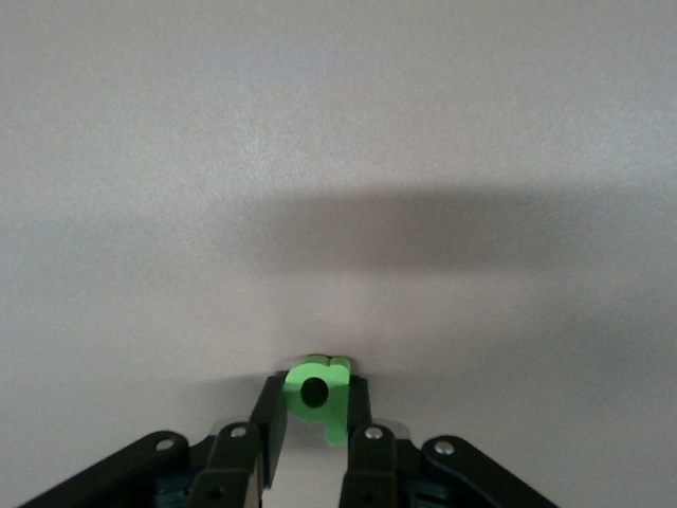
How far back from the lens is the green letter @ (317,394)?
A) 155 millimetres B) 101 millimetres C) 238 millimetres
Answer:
A
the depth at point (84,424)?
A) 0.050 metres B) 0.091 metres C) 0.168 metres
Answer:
C
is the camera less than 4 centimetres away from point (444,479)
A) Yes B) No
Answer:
B
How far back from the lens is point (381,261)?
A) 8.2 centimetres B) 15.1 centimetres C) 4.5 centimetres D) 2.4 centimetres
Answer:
B
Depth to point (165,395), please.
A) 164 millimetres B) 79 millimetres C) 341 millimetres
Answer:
A
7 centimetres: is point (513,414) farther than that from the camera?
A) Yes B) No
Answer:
A
